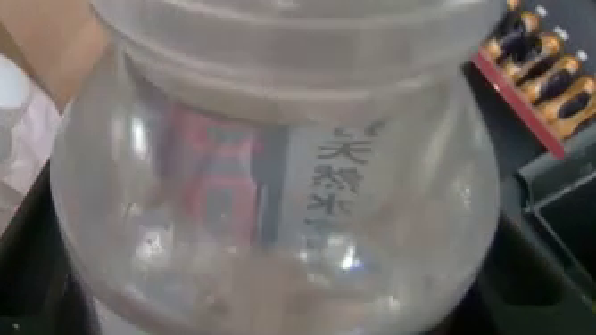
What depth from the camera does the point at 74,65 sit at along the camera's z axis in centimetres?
42.8

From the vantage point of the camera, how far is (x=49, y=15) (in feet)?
1.38

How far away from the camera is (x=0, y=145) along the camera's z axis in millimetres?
283

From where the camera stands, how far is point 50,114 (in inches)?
17.14

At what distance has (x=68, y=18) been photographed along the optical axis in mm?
417
